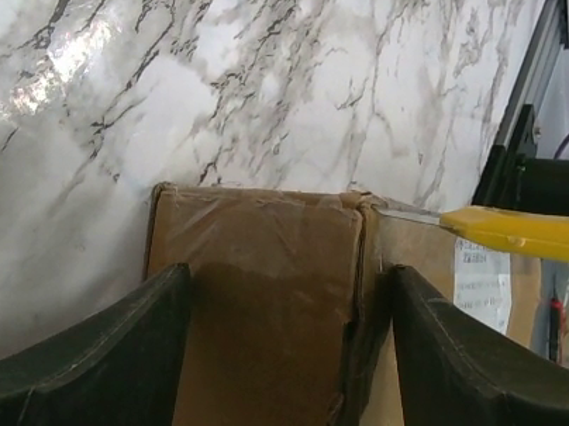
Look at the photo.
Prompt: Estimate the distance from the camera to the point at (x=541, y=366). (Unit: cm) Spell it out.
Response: eight centimetres

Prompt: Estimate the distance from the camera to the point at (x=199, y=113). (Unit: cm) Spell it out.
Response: eighteen centimetres

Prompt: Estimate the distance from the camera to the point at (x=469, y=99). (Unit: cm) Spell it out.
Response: forty-two centimetres

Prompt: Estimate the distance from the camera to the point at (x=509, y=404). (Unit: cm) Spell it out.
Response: six centimetres

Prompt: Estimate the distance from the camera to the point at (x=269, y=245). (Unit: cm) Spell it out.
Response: fourteen centimetres

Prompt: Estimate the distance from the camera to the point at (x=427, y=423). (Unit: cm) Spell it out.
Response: ten centimetres

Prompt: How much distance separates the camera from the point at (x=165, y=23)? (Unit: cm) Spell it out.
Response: sixteen centimetres

